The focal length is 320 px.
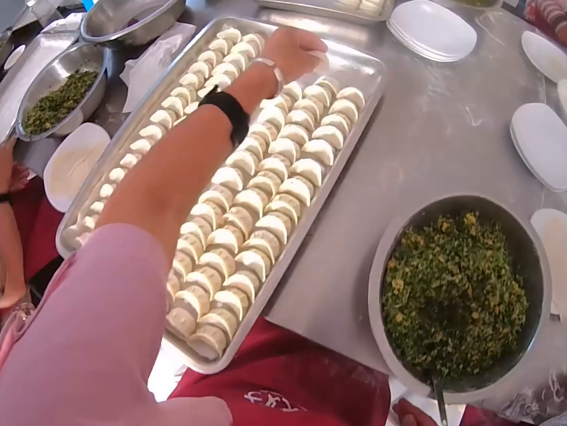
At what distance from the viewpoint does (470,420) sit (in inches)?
18.10

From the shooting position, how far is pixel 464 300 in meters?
0.361

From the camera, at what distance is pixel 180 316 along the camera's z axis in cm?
42.6

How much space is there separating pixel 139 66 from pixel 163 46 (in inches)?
2.74

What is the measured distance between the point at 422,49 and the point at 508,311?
20.24 inches

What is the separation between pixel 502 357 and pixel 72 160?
84.4 cm

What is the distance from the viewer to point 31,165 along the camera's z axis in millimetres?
624

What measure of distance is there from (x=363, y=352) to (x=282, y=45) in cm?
43.1

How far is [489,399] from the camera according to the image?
0.374 meters

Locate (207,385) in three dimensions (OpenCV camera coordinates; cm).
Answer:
(-11.3, 25.8, 41.4)

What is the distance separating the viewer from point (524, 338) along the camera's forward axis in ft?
1.090

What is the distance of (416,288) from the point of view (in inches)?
15.20

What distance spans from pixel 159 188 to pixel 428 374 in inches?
15.60

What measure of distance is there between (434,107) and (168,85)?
524mm

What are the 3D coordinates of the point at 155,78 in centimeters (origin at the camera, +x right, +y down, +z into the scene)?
(-27.3, -29.2, 59.5)

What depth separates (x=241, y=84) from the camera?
31.8 centimetres

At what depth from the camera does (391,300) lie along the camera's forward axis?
37.1 centimetres

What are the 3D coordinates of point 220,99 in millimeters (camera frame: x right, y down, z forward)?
(-62, -114, 297)
